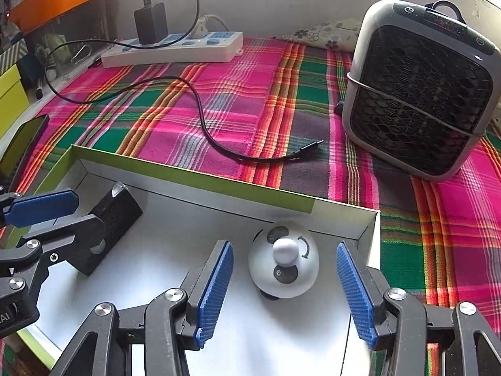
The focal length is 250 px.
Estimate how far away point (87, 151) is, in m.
0.15
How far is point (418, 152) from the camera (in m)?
0.17
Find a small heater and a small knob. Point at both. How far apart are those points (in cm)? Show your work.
Small heater: at (425, 78), depth ≈ 13.9 cm
Small knob: at (285, 248), depth ≈ 12.4 cm
Offset across the image ≈ 14.1 cm
Depth offset = 13.9 − 12.4 = 1.5 cm
Total distance = √(offset across the image² + depth offset²) = √(14.1² + 1.5²) = 14.2 cm
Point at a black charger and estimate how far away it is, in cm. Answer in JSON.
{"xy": [150, 18], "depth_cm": 28.2}
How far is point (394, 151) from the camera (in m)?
0.19
